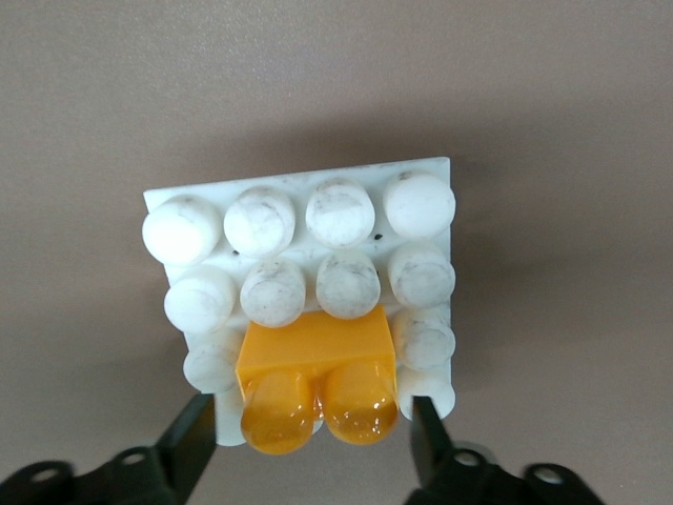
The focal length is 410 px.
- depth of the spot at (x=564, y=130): 0.173m
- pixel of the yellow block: (x=317, y=380)
